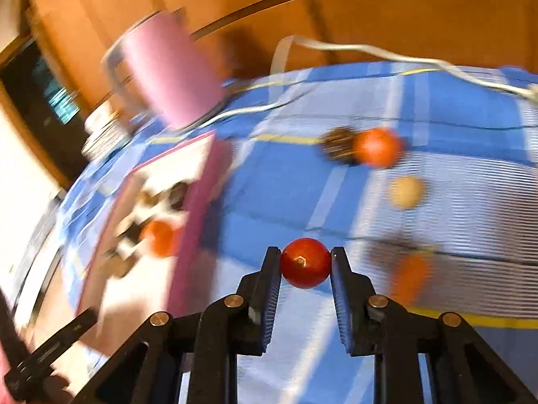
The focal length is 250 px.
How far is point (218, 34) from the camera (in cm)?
45.5
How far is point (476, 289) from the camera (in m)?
0.131
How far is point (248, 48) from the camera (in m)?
0.465
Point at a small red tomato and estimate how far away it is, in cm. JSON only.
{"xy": [305, 263], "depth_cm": 11.3}
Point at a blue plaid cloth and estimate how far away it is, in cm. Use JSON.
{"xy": [491, 197], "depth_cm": 17.0}
